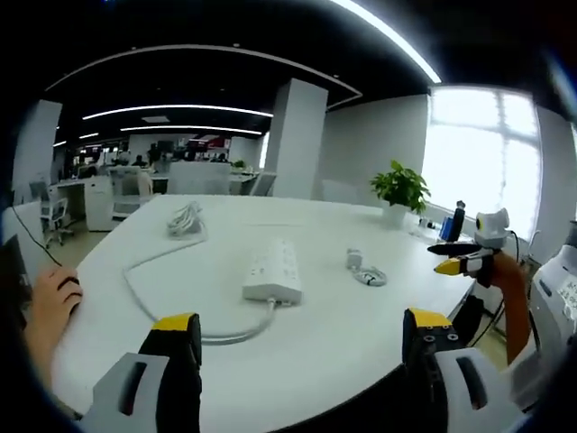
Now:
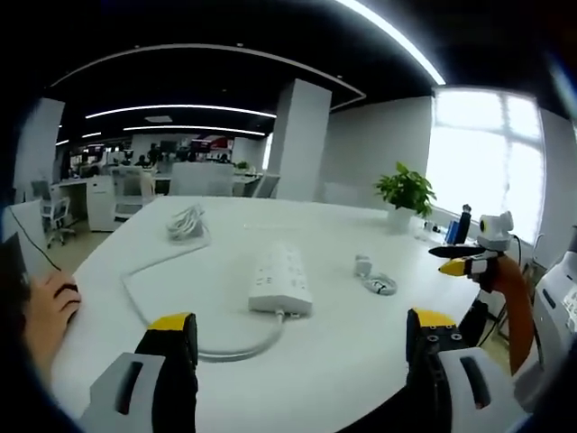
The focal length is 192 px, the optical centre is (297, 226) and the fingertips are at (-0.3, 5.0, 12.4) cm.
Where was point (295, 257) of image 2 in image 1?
[288, 250]
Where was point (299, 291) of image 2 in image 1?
[290, 281]
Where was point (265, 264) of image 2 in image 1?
[259, 257]
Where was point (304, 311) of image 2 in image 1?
[295, 300]
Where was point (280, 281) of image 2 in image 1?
[273, 271]
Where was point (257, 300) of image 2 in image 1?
[250, 289]
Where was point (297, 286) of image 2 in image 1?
[288, 276]
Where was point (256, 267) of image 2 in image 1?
[251, 259]
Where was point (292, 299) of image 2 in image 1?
[283, 288]
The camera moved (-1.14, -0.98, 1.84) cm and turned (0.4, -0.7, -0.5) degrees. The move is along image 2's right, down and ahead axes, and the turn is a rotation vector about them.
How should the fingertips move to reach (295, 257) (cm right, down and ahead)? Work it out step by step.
Match in image 1: (288, 250)
Lens distortion: small
Corrected for the turn = (288, 250) rotated by (-0.4, 0.7, 0.5) degrees = (290, 251)
Parallax in y = 251 − 257 = -6 px, too small to triangulate
Depth ≈ 39.2 cm
Right of the camera = (x − centre x) × depth ÷ focal length = (295 − 297) × 39.2 ÷ 192 = -0.4 cm
Down from the camera = (y − centre y) × depth ÷ focal length = (257 − 226) × 39.2 ÷ 192 = 6.3 cm
From the fingertips = (right, down, depth) − fingertips = (-0.4, 6.3, 39.2) − (-0.3, 5.0, 12.4) = (-0.1, 1.3, 26.8) cm
Between the fingers? no
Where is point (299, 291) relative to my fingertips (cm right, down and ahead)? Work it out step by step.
Match in image 1: (290, 281)
Lens distortion: small
Corrected for the turn = (290, 281) rotated by (-0.4, 0.7, 0.5) degrees = (292, 282)
Parallax in y = 282 − 291 = -9 px, too small to triangulate
Depth ≈ 27.8 cm
Right of the camera ≈ 0.4 cm
Down from the camera ≈ 9.8 cm
From the fingertips = (right, down, depth) − fingertips = (0.4, 9.8, 27.8) − (-0.3, 5.0, 12.4) = (0.7, 4.8, 15.4) cm
Between the fingers? no
